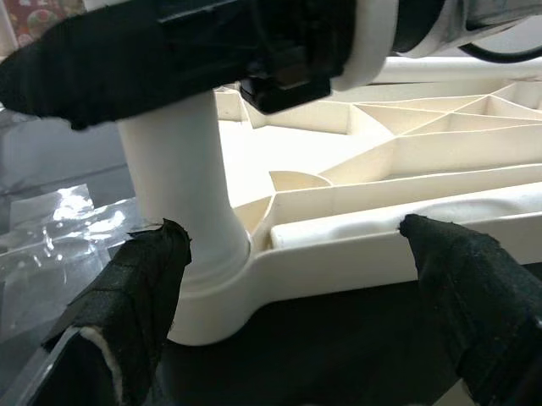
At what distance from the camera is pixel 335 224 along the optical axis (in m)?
0.164

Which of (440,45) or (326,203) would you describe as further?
(326,203)

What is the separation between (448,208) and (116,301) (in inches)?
6.01

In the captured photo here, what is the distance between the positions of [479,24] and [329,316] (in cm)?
13.0

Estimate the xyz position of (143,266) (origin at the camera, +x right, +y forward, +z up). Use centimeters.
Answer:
(-2.7, 7.4, -1.4)

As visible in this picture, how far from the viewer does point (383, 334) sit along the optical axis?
155 millimetres

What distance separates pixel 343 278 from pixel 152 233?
10.4 centimetres

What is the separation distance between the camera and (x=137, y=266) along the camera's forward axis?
2.87 inches

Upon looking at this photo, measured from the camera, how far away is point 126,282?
68 mm

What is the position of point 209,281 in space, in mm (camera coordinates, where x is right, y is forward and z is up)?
(-24, 141, -32)

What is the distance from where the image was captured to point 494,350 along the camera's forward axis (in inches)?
2.53

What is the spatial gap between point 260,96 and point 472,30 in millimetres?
80

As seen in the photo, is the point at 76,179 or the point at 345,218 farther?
the point at 76,179

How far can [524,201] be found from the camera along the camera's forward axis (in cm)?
16.8

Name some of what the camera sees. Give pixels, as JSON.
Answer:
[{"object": "crumpled clear plastic wrapper", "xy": [51, 227]}]

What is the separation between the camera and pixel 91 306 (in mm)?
62

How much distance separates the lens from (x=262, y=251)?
0.517ft

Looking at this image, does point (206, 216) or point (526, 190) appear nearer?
point (206, 216)
